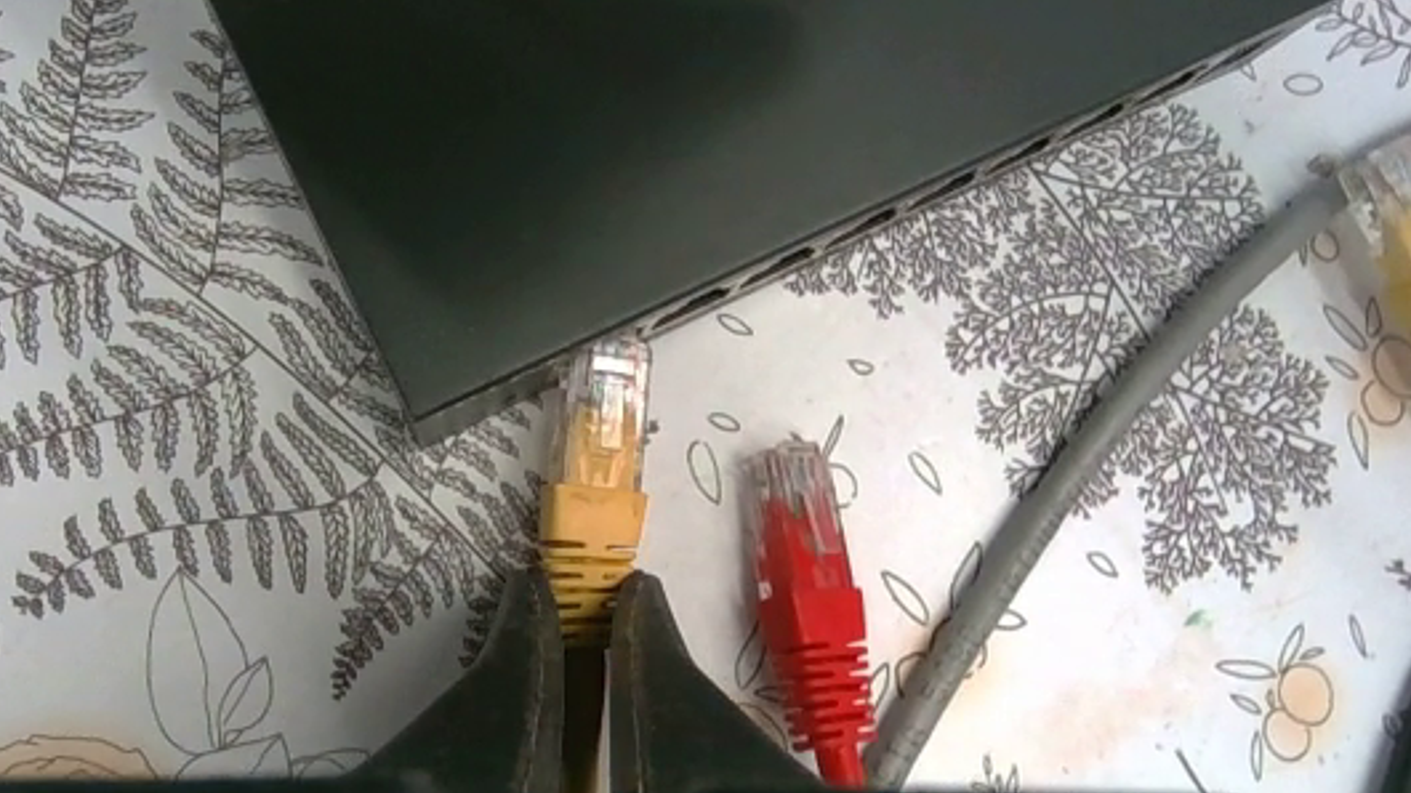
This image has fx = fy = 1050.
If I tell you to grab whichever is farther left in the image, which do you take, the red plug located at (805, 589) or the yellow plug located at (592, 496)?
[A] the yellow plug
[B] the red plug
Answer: A
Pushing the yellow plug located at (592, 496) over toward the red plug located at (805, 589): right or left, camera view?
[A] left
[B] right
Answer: B
